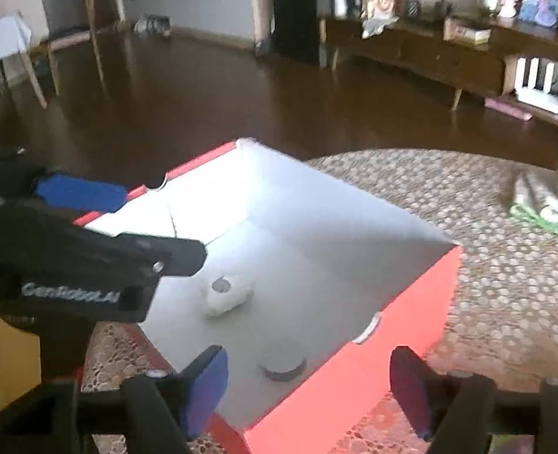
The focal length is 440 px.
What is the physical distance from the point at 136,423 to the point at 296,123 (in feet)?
6.548

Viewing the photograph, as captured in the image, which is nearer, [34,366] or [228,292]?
[228,292]

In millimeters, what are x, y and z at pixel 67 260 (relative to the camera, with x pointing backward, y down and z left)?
(-124, 9, 65)

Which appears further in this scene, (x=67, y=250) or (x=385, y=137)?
(x=385, y=137)

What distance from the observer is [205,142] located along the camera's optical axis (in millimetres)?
1949

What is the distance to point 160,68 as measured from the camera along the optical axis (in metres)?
3.101

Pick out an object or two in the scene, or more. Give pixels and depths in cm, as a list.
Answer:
- disc (283, 365): 35.3 cm

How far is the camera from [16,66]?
348.6 centimetres

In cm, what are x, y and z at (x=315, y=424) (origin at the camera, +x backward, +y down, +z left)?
(-26.1, 12.6, -2.2)

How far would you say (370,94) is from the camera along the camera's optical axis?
2.194 m

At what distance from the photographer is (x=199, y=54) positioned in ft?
10.593

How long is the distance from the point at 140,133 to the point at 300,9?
3.999 feet

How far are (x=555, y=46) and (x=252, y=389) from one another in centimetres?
183.4

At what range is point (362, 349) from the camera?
0.262m

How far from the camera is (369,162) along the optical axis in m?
0.632

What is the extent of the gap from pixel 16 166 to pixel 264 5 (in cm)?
306.2

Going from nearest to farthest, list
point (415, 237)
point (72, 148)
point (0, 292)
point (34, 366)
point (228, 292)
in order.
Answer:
1. point (0, 292)
2. point (415, 237)
3. point (228, 292)
4. point (34, 366)
5. point (72, 148)

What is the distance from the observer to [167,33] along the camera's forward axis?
4.070m
